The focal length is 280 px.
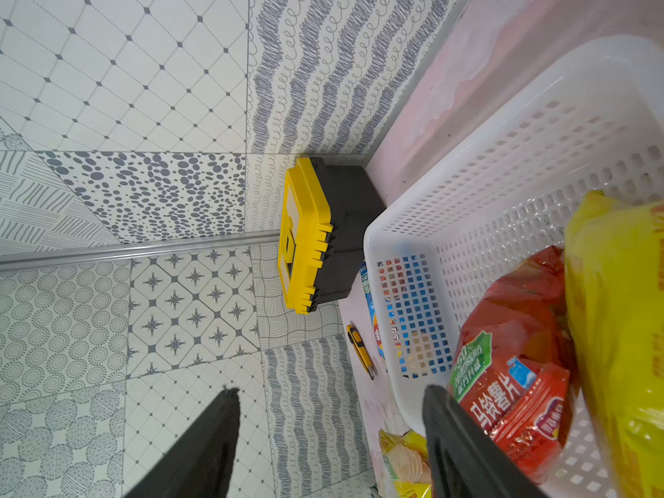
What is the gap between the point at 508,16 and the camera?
30.2 cm

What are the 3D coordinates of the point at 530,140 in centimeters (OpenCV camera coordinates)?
(16.1, -8.2, 22.6)

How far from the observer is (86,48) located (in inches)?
13.08

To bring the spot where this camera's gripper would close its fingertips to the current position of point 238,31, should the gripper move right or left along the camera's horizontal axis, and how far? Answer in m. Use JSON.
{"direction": "left", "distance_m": 0.121}

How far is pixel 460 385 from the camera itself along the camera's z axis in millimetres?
194

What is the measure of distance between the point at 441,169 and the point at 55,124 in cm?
55.7

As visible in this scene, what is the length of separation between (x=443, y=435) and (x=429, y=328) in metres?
0.376

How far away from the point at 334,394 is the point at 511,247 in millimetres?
695

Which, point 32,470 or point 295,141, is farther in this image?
point 32,470

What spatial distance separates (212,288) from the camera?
849mm

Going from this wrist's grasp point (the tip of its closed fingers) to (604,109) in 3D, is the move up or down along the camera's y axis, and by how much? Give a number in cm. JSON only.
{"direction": "up", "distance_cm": 13.8}

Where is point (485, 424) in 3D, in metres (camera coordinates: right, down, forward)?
(0.090, 0.096, 0.166)

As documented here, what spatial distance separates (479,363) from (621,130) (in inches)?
7.89

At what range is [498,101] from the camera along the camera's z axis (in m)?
0.324

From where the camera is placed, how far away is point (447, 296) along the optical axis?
429 mm

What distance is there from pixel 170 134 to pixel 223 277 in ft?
1.571

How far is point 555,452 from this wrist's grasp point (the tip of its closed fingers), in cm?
13.6

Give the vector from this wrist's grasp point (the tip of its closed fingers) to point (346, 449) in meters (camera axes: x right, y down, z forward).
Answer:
(0.042, 0.487, 0.713)

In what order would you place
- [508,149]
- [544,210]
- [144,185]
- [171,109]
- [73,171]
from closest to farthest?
[508,149], [544,210], [171,109], [73,171], [144,185]

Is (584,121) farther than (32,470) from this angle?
No

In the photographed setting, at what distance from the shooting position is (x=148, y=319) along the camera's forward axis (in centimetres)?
77.2

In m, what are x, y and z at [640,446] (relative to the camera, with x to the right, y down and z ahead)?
(0.114, 0.068, 0.106)

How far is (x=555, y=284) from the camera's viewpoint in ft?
0.739

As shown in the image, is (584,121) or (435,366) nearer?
(584,121)

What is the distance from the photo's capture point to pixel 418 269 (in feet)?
1.454

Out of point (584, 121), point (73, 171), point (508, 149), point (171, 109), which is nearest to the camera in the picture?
point (584, 121)

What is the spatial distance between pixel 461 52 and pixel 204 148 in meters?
0.449
